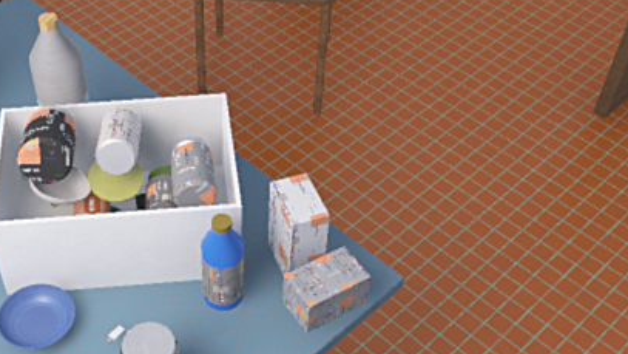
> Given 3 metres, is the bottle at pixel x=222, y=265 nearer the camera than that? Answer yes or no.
yes
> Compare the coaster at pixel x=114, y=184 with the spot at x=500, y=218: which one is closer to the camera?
the coaster at pixel x=114, y=184
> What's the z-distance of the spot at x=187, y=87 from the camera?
2.91 metres, roughly.
